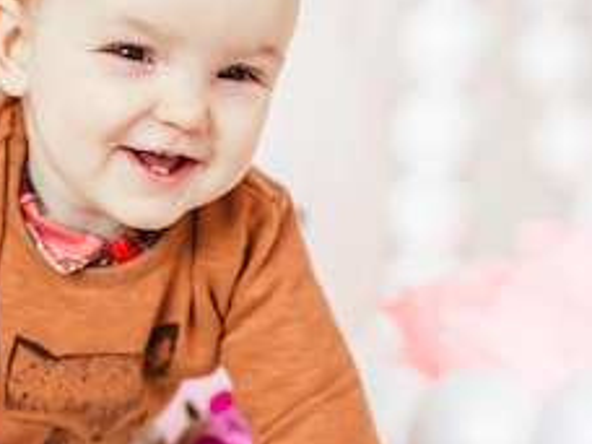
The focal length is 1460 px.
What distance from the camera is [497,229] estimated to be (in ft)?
7.32

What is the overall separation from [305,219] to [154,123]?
1153mm

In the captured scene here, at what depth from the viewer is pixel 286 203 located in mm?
996

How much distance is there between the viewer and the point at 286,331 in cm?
97

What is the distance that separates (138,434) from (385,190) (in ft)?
3.19

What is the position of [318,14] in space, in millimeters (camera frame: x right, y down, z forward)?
(27, -272, 1965)

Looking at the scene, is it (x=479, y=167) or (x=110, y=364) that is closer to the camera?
(x=110, y=364)

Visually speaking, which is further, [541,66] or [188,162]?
[541,66]

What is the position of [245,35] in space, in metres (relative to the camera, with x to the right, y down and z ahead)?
(-0.03, -0.10, 0.82)

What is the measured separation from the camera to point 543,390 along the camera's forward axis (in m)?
1.35

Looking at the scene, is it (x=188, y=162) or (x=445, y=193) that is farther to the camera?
(x=445, y=193)

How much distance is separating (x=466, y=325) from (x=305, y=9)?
68 centimetres

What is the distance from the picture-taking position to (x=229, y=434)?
127cm

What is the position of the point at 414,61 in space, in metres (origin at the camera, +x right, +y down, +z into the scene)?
(0.15, -0.21, 2.01)

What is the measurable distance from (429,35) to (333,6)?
13 centimetres

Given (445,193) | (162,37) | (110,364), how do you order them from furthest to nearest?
1. (445,193)
2. (110,364)
3. (162,37)

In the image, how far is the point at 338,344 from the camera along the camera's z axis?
98 cm

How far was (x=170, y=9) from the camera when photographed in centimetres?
80

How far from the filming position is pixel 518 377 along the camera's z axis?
1356mm

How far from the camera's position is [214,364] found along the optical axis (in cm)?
102

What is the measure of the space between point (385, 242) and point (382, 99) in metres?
0.20

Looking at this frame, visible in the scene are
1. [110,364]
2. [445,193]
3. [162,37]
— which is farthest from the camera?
[445,193]

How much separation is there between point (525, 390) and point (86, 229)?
53 centimetres
